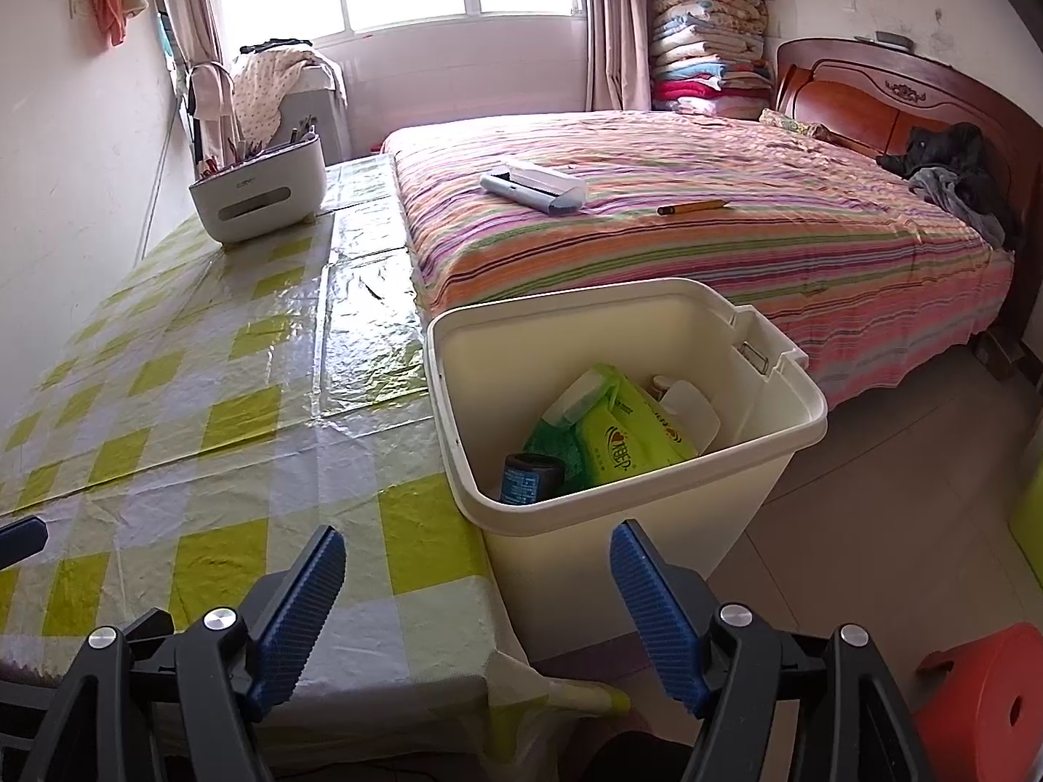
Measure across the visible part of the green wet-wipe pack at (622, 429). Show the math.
Real span ≈ 8.5 cm
Opposite edges: (564, 481), (655, 401)
Span in pixels = √((655 - 564)² + (481 - 401)²) = 121 px
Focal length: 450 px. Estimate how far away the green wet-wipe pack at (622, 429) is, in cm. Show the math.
Distance from the camera = focal length × real span / span in pixels = 450 × 8.5 / 121 = 31.6 cm
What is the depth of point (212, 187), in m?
0.490
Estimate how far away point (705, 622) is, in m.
0.072
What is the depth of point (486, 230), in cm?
43.2
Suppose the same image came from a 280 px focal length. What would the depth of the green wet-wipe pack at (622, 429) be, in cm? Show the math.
Distance from the camera = focal length × real span / span in pixels = 280 × 8.5 / 121 = 19.7 cm
